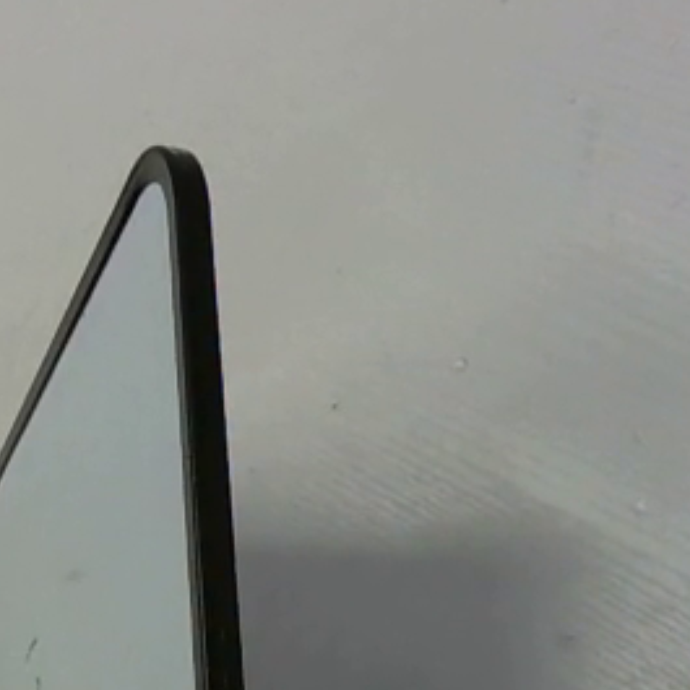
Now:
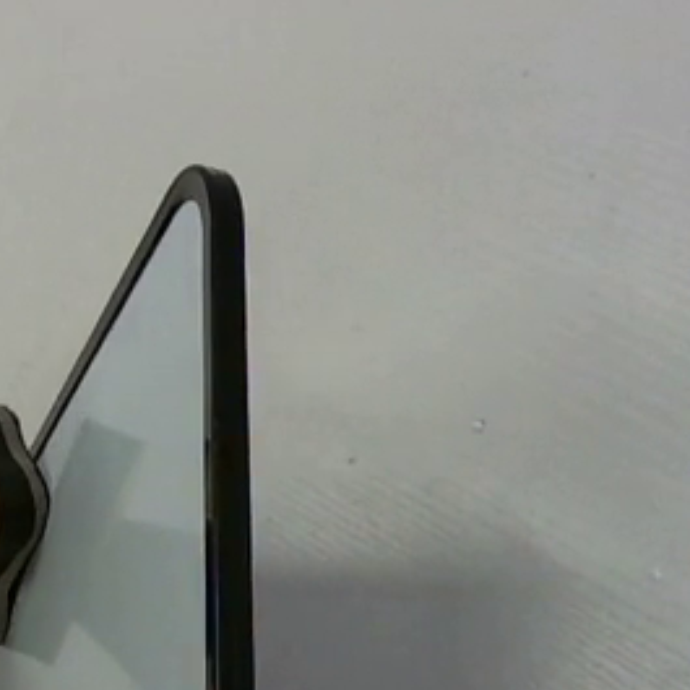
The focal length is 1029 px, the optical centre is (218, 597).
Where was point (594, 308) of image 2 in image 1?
[576, 238]
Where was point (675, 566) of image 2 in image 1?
[660, 497]
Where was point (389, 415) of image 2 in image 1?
[370, 358]
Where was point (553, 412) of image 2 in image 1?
[534, 347]
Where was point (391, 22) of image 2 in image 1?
out of view
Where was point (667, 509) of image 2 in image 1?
[651, 439]
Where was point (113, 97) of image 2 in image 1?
[96, 56]
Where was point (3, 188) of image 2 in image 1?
out of view
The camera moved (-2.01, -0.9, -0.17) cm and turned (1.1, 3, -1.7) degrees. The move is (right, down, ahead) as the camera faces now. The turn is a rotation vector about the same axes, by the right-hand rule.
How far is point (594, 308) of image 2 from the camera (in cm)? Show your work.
Match in image 1: (576, 238)
Lens distortion: small
Without the rotation = (576, 238) rotated by (-1.1, -3, 1.7) degrees = (524, 276)
Disparity in x = 524 - 594 = -70 px
Pixels from centre = 524 - 218 = 306 px
Depth = (focal length * move right - pixels from centre * move ahead) / disparity = (1029 * (-2.01) - 306 * (-0.17)) / (-70) = (-2068.29 - (-52.02)) / (-70) = -2016.27 / (-70) = 28.8 cm
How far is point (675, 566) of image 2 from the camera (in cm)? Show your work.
Match in image 1: (660, 497)
Lens distortion: small
Without the rotation = (660, 497) rotated by (-1.1, -3, 1.7) degrees = (599, 531)
Disparity in x = 599 - 675 = -76 px
Pixels from centre = 599 - 218 = 381 px
Depth = (focal length * move right - pixels from centre * move ahead) / disparity = (1029 * (-2.01) - 381 * (-0.17)) / (-76) = (-2068.29 - (-64.77)) / (-76) = -2003.52 / (-76) = 26.4 cm
